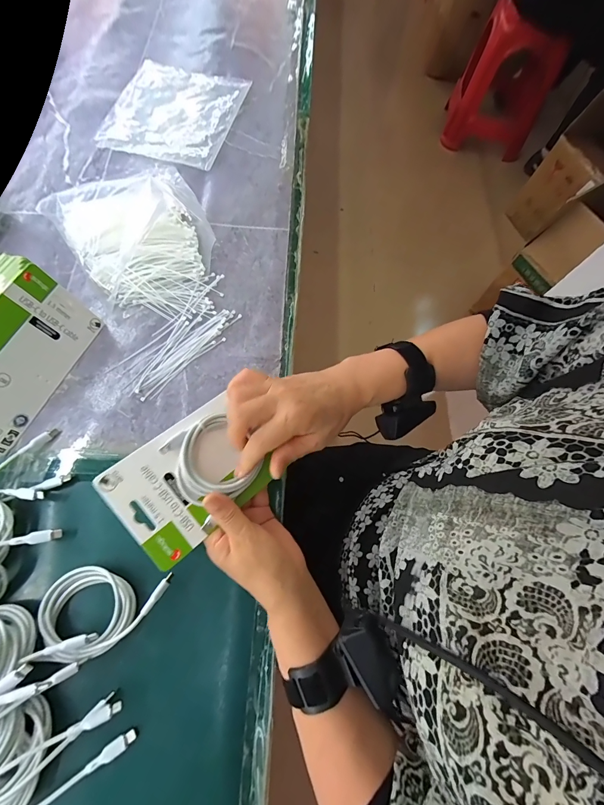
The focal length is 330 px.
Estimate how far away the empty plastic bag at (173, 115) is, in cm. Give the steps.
Endpoints: (94, 139), (251, 82)
Real span ≈ 27.8 cm
Span in the image = √((251 − 94)² + (139 − 82)²) = 167 px
Distance = focal length × real span ÷ span in the image = 330 × 27.8 ÷ 167 = 54.9 cm
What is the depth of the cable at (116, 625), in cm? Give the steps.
Endpoints: (19, 663), (172, 573)
Real span ≈ 16.7 cm
Span in the image = √((172 − 19)² + (663 − 573)²) = 178 px
Distance = focal length × real span ÷ span in the image = 330 × 16.7 ÷ 178 = 31.0 cm
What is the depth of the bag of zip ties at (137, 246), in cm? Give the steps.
Endpoints: (38, 213), (204, 213)
Real span ≈ 22.4 cm
Span in the image = 204 − 38 = 166 px
Distance = focal length × real span ÷ span in the image = 330 × 22.4 ÷ 166 = 44.5 cm
